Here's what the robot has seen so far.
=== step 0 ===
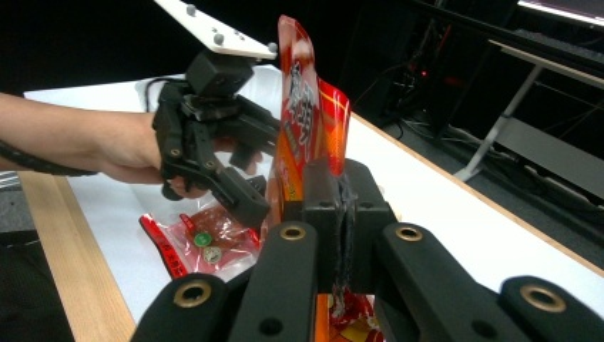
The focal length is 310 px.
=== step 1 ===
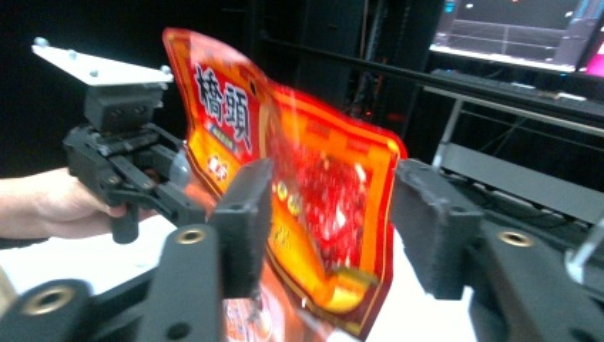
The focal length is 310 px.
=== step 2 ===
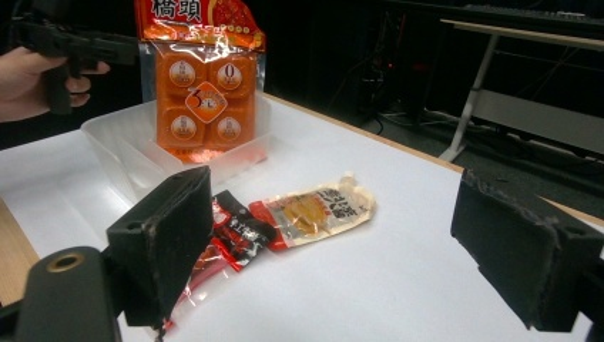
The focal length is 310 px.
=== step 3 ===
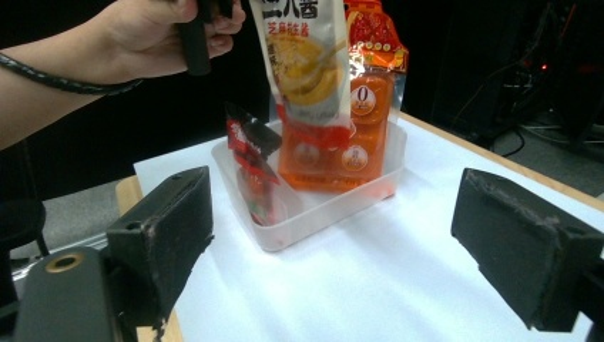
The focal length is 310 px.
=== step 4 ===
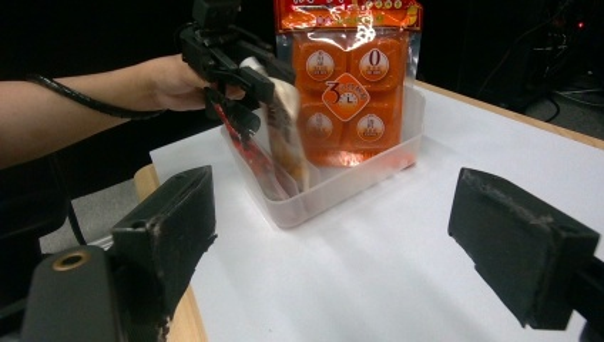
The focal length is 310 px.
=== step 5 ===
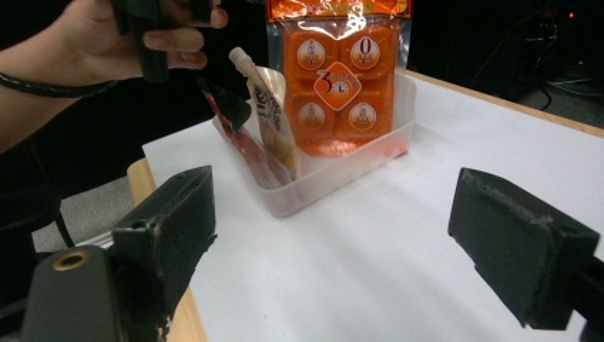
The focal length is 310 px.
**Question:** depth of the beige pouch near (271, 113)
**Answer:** ~316 millimetres

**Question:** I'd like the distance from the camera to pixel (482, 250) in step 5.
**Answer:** ~79 millimetres

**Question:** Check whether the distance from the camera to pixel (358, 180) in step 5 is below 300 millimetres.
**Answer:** nope

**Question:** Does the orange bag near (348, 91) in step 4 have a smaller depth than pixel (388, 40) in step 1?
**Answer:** yep

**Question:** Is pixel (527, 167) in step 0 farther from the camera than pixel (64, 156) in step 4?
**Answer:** yep

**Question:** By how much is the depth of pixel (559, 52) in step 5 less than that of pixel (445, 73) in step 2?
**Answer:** 324 millimetres

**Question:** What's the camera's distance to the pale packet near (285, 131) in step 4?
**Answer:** ~315 millimetres

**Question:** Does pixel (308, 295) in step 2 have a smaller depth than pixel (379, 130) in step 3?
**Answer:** yep

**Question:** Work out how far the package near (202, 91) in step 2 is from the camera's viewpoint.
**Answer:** ~466 millimetres

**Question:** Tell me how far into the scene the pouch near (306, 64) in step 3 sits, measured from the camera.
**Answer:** ~226 millimetres

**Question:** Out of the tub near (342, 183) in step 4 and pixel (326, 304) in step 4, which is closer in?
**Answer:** pixel (326, 304) in step 4

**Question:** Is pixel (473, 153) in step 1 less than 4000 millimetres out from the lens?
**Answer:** yep

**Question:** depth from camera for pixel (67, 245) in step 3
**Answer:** ~1271 millimetres

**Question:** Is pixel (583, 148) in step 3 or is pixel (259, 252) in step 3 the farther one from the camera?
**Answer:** pixel (583, 148) in step 3

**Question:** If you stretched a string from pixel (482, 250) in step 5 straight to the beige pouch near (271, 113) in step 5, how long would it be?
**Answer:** ~261 millimetres

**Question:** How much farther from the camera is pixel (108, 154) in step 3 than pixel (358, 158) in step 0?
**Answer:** 827 millimetres

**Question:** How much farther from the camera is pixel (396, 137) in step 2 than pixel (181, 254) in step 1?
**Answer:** 1871 millimetres

